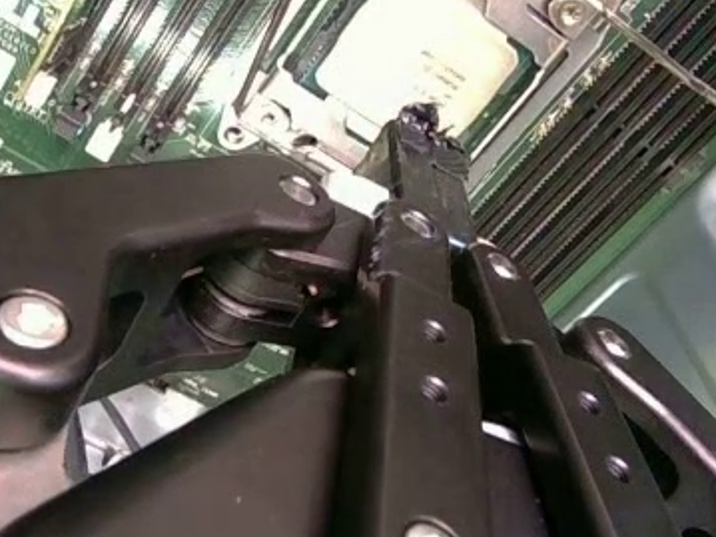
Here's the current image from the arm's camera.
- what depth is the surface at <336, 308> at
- 11.6 cm
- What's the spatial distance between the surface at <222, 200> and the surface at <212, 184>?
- 0.3 cm
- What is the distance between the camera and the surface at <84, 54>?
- 20.3 cm
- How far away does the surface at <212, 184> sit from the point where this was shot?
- 10.4 cm
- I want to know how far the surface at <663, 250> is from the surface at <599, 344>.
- 12.7 cm
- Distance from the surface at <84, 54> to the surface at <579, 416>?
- 16.4 cm
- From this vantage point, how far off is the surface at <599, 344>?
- 11.9 cm
